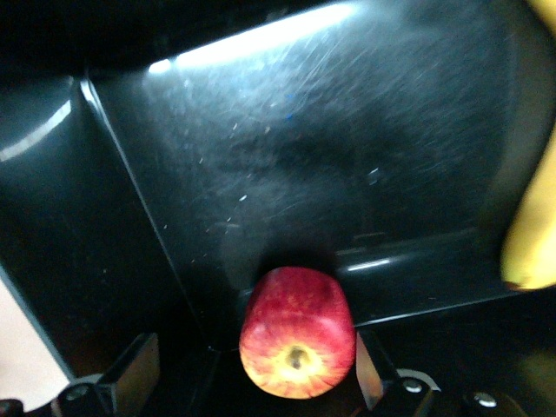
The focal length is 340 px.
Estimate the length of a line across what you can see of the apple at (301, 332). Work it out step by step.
Real size: about 7.6 cm
Opposite edges: (286, 397), (316, 270)
Size in the image = sqrt((316 - 286)^2 + (397 - 270)^2) = 130 px
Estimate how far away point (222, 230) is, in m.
0.226
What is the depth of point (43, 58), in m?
0.160
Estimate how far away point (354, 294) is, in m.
0.240
